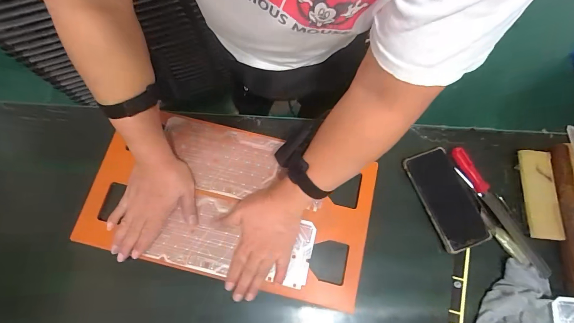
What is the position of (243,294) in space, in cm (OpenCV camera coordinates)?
(-6.4, 19.5, 44.0)

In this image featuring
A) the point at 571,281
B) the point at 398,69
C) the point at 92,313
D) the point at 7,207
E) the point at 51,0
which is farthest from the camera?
the point at 92,313

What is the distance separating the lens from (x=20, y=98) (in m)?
1.082

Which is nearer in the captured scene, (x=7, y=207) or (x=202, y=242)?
(x=202, y=242)

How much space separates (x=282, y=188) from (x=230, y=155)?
133mm

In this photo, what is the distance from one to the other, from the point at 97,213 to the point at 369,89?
0.450 metres

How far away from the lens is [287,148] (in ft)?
1.480

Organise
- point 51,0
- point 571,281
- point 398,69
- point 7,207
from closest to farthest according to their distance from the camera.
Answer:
point 398,69 → point 51,0 → point 571,281 → point 7,207

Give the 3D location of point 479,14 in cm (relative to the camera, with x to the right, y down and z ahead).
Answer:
(13.6, -10.4, 21.7)

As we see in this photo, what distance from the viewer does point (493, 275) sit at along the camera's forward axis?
0.467 metres

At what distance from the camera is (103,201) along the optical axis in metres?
0.483

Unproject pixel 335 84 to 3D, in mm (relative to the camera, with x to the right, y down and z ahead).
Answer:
(93, -150, 591)

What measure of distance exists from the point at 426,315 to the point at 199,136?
0.458 metres

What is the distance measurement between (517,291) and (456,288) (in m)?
0.084

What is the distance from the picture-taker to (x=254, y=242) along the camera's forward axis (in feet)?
1.453

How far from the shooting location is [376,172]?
502 mm

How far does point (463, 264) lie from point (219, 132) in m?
0.450

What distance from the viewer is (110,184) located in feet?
1.659

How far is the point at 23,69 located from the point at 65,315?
2.836 ft

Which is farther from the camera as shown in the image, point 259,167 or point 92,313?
point 92,313

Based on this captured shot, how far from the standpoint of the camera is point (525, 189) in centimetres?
50.6

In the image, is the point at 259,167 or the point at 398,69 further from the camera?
the point at 259,167

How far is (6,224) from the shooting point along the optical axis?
785mm
